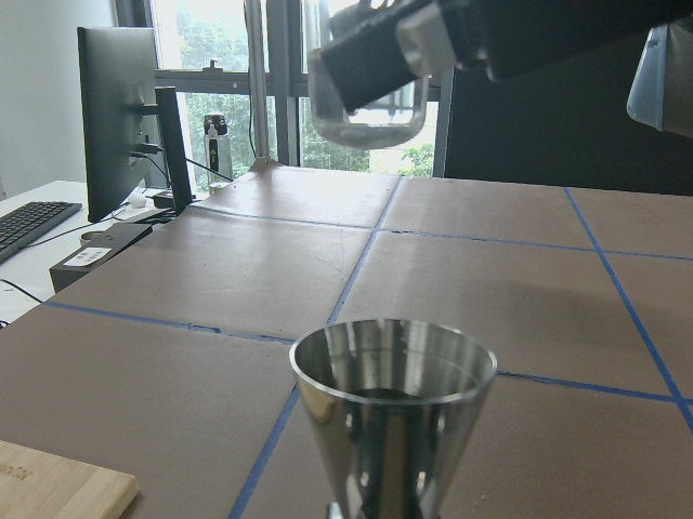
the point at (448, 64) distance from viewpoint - 161 millimeters
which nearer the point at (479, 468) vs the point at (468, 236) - The point at (479, 468)
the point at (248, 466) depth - 447 millimeters
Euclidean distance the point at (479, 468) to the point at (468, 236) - 564 millimeters
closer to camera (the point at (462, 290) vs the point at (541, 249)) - The point at (462, 290)
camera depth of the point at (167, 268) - 799 millimeters
